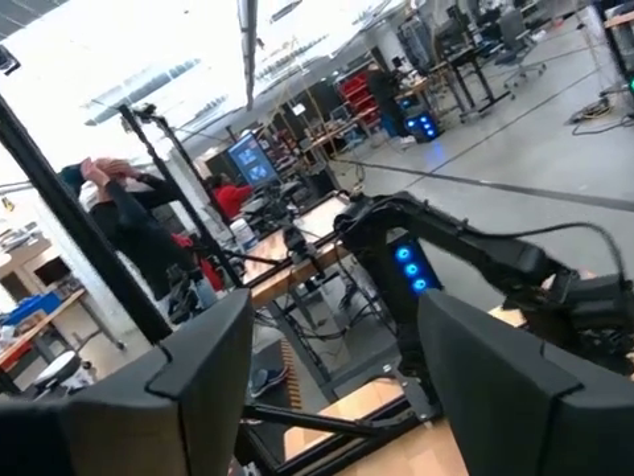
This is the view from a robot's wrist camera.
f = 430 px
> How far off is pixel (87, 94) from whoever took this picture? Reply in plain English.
That's 15 feet.
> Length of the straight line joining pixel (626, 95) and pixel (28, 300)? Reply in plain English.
My estimate is 20 feet.
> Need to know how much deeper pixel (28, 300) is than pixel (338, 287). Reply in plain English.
It's 5 feet deeper.
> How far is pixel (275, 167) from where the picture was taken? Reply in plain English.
I'd say 11 feet.
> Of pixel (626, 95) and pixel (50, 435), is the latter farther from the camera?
no
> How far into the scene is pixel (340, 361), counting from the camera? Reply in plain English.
It's about 8 feet away.
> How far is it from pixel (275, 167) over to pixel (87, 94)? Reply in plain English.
I'd say 8 feet.
